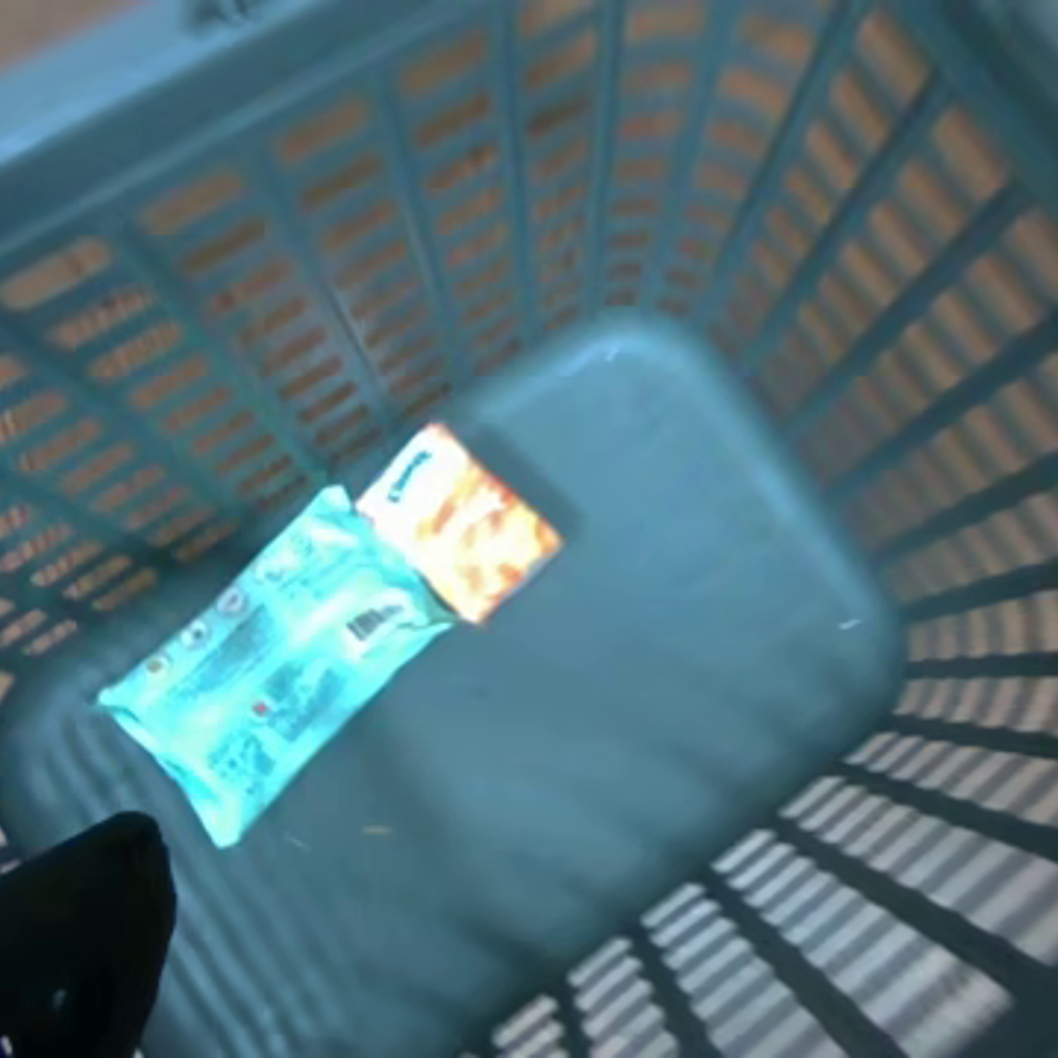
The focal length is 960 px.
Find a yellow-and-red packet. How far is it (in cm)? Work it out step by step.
Pixel: (442, 509)
Endpoints: (395, 461), (519, 585)
Apparent span = sqrt((519 - 395)**2 + (585 - 461)**2) = 175 px
Real span ~ 7.5 cm
Depth = focal length * real span / apparent span = 960 * 7.5 / 175 = 41.1 cm
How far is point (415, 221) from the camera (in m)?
0.298
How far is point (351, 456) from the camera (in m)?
0.416
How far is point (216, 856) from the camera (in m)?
0.393
